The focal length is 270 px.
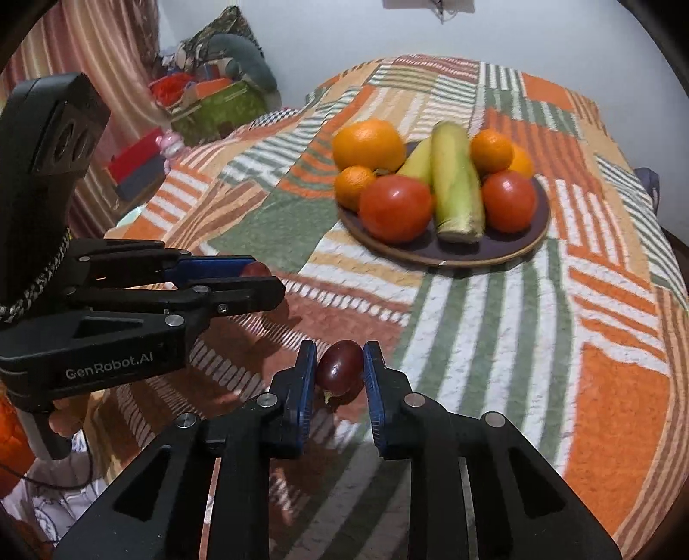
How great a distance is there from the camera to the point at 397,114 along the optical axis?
33.6cm

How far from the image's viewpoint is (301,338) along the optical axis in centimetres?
15.3

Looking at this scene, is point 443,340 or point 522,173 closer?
point 443,340

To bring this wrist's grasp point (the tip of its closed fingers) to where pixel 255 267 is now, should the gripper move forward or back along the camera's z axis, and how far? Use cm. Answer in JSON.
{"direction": "forward", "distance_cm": 1.9}

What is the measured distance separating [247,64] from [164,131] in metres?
0.728

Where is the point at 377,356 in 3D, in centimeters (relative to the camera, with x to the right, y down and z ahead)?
(1.7, 2.9, 10.4)

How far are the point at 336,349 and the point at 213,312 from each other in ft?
0.184

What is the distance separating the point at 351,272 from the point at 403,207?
0.054m

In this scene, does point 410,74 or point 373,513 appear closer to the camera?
point 373,513

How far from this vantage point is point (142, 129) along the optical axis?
1.081 m

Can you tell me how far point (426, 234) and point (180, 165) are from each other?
0.370m

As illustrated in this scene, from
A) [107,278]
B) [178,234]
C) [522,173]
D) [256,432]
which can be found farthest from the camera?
[178,234]

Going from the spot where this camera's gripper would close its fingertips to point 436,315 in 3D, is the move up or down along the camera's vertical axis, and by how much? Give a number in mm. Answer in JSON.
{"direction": "up", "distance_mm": 20}

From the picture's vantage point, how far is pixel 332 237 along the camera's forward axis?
8.06 inches

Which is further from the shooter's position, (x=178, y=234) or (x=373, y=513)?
(x=178, y=234)

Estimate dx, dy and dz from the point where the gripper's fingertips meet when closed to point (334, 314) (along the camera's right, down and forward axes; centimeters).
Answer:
(-0.2, -1.9, 3.0)

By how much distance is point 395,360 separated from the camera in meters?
0.132

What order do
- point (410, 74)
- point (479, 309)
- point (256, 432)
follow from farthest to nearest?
1. point (410, 74)
2. point (479, 309)
3. point (256, 432)

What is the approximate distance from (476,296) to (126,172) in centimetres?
109.1

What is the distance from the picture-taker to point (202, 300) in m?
0.095

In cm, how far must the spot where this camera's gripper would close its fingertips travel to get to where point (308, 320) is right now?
4.0

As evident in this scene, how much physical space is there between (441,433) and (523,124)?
0.445m

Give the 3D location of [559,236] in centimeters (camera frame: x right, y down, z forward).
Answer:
(17.8, -3.9, 15.5)

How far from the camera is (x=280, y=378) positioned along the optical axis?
91mm

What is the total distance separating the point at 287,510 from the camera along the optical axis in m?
0.081

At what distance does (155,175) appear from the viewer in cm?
76.1

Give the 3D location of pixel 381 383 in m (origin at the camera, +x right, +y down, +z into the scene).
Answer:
(0.016, 0.034, 0.087)
